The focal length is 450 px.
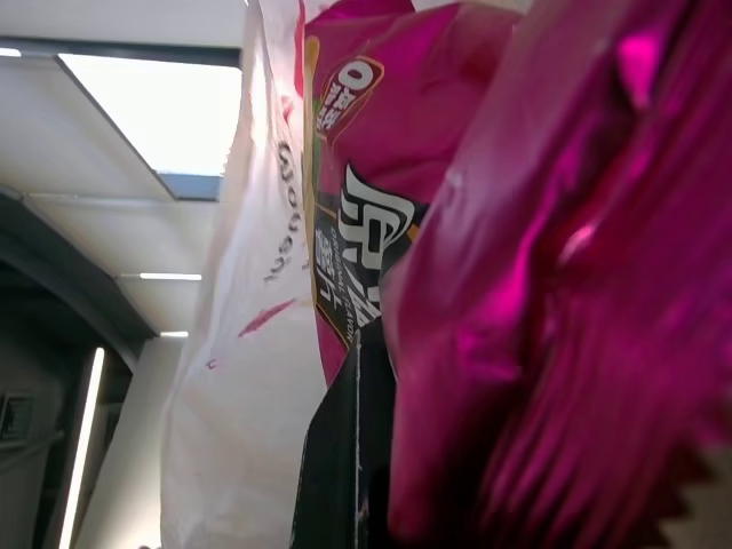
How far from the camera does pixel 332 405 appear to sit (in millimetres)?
73

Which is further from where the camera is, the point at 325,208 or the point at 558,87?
the point at 325,208

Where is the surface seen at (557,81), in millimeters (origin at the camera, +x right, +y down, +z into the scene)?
(25, -24, 56)

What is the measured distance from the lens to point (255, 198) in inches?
9.97

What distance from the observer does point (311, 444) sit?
71 millimetres

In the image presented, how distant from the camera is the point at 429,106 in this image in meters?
0.09

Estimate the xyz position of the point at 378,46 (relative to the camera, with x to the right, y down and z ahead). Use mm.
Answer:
(4, -52, 102)

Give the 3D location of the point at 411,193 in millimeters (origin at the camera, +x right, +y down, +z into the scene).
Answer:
(10, -16, 90)

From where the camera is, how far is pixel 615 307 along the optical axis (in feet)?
0.17

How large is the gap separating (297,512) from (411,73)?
0.08m

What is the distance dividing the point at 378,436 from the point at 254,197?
210 mm

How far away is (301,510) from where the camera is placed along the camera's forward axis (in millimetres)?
67

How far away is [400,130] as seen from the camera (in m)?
0.09

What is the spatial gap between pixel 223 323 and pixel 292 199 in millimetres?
78

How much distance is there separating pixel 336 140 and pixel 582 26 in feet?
0.20

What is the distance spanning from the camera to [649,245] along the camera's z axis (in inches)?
2.08

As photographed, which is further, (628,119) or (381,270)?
(381,270)

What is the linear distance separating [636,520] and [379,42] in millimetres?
100

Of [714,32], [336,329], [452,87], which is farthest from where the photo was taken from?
[336,329]

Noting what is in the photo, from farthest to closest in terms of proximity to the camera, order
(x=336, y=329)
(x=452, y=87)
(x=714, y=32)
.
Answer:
(x=336, y=329), (x=452, y=87), (x=714, y=32)

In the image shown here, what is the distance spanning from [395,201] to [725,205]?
0.179 ft

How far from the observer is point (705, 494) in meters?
0.05

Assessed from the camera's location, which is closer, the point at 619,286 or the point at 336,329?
the point at 619,286
